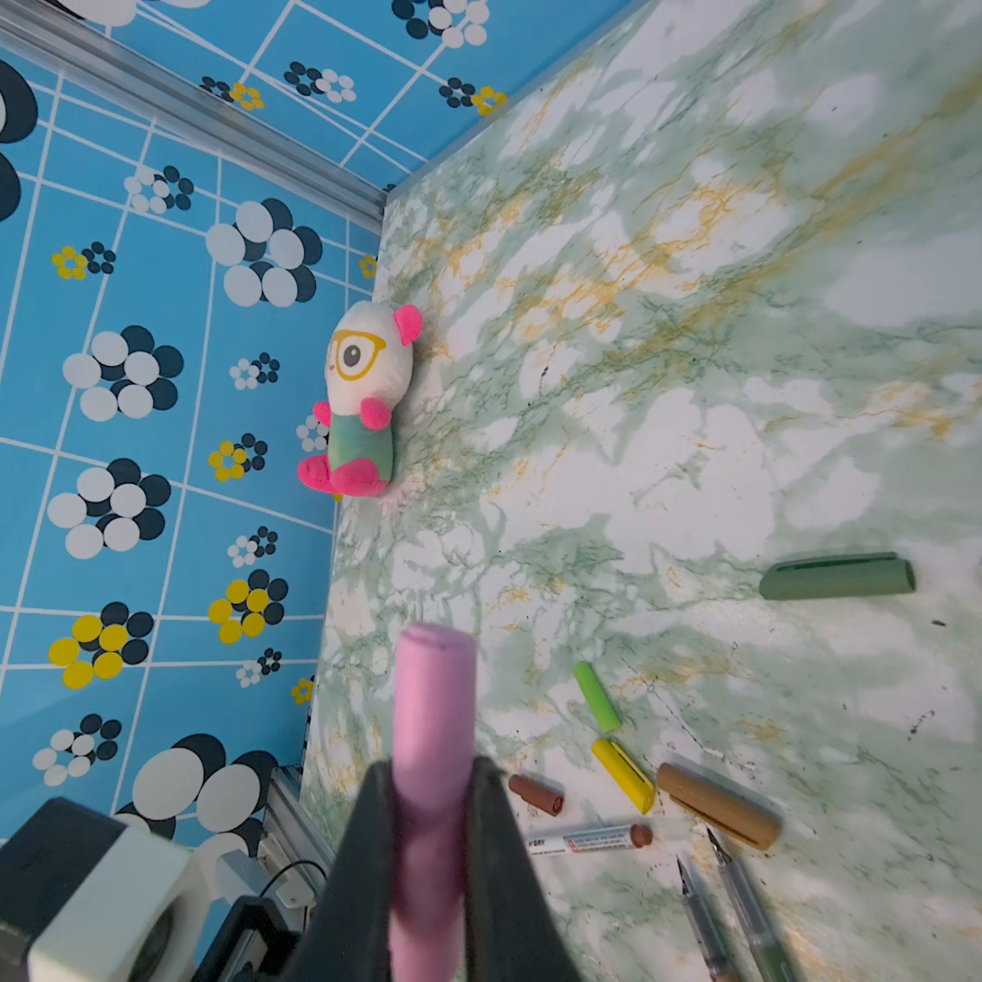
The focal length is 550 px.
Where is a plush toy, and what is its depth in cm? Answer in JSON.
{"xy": [373, 339], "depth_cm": 53.9}
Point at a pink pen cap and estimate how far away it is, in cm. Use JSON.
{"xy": [434, 690], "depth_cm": 8.4}
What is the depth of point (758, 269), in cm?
30.2
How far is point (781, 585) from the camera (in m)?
0.262
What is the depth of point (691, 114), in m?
0.353
